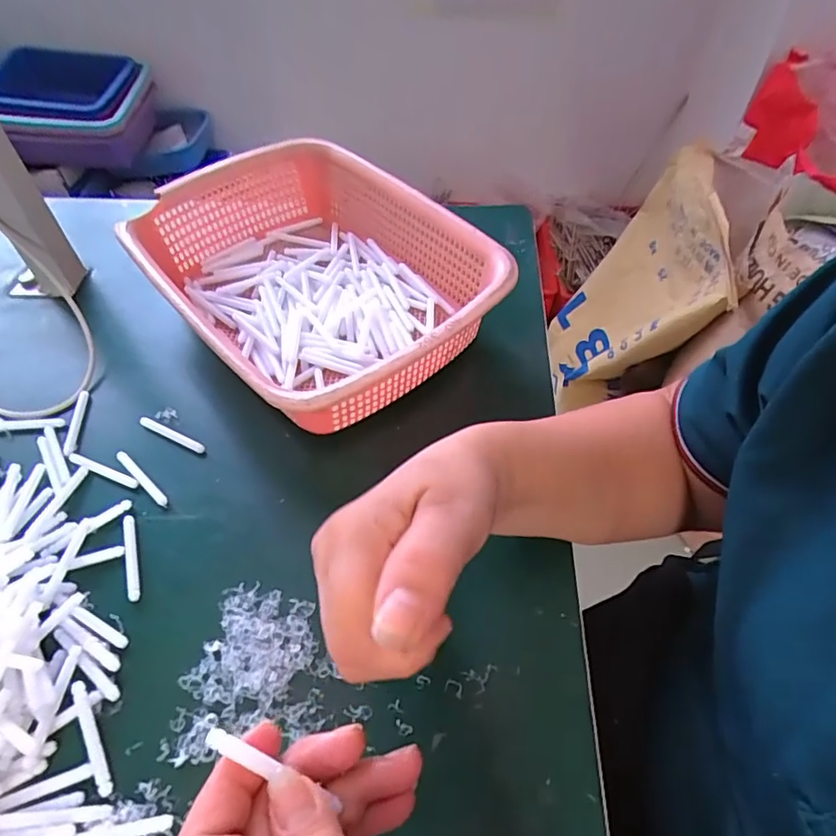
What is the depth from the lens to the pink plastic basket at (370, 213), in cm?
45.0
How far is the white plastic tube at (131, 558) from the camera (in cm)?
35.0
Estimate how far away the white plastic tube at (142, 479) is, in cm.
38.4
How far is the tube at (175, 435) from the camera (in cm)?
40.7
